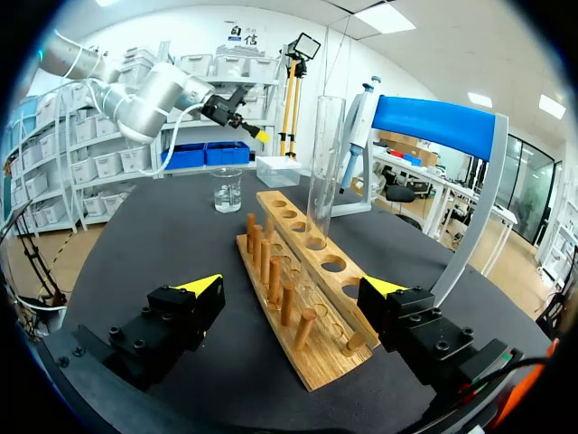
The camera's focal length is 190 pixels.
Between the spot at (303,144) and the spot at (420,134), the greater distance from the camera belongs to the spot at (303,144).
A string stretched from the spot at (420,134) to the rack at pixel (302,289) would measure 0.267 metres.
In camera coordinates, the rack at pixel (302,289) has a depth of 0.205 metres.
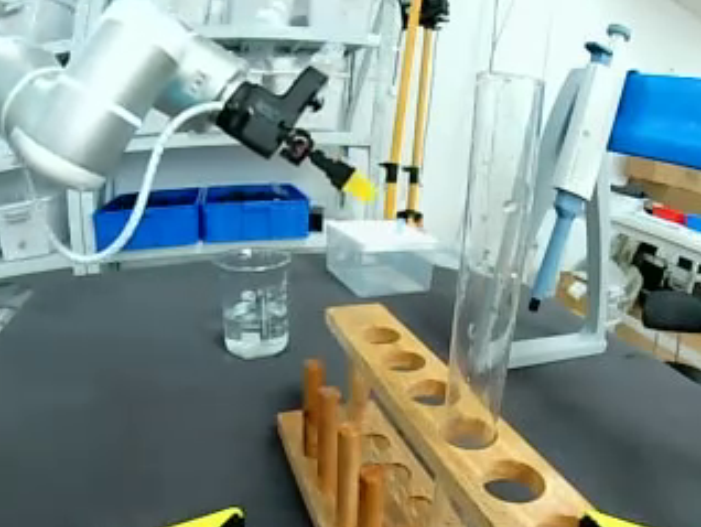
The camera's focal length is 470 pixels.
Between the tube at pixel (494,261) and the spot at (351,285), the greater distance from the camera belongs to the spot at (351,285).
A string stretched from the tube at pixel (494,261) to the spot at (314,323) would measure 0.352 metres.
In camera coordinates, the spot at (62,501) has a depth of 0.212 metres.
